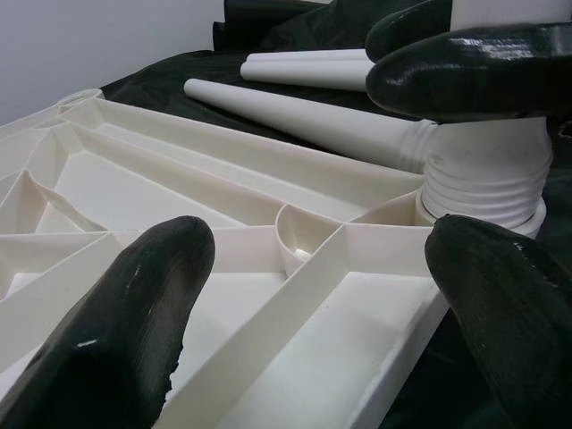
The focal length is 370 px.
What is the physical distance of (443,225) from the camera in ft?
0.308

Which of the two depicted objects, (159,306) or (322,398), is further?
(322,398)

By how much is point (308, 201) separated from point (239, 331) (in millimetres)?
101

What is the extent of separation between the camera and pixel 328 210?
0.662 feet

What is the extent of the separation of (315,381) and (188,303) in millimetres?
70

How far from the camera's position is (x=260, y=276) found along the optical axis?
0.178 meters

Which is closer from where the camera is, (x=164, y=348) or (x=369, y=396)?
(x=164, y=348)

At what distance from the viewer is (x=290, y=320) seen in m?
0.145

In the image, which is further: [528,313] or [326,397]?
[326,397]

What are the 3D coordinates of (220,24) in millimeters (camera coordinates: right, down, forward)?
(-115, -315, 599)

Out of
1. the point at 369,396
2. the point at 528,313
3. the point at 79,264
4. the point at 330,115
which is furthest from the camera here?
the point at 330,115

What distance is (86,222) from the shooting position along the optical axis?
22.7 centimetres

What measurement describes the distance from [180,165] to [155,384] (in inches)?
7.79

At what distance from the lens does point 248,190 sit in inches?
8.42

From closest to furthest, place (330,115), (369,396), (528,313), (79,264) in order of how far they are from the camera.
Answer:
(528,313) → (369,396) → (79,264) → (330,115)

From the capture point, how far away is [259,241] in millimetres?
178

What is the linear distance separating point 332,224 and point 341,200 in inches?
1.63

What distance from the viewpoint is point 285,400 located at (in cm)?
12.6

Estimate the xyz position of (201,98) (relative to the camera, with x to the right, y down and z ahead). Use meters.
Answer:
(-0.099, -0.130, 0.407)

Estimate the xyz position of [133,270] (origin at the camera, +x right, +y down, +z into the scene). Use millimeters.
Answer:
(-29, 10, 67)

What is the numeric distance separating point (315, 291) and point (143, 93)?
0.453 metres

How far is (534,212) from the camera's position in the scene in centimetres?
14.3

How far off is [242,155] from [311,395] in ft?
0.566
